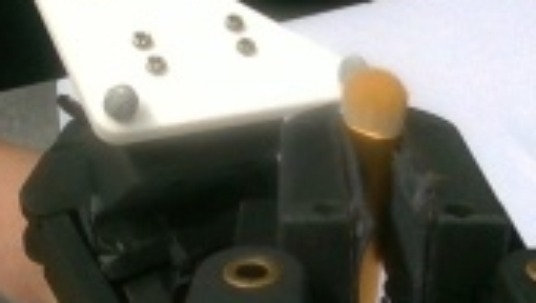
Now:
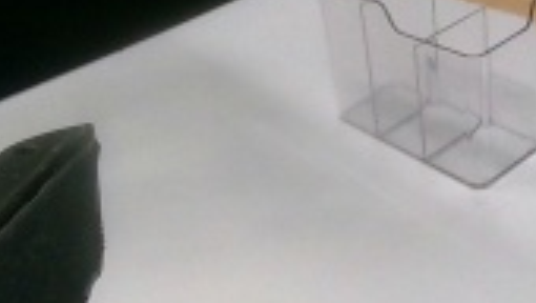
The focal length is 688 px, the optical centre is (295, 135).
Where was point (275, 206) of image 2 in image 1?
hidden
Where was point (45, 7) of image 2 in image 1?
out of view
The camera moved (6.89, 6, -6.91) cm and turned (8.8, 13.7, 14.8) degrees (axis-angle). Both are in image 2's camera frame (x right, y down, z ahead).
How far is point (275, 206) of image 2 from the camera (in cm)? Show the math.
In image 1: hidden, so can't triangulate
Depth by eye ≈ 40.9 cm
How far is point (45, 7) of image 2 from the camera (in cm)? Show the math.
In image 1: out of view, so can't triangulate
Depth by eye ≈ 131.6 cm
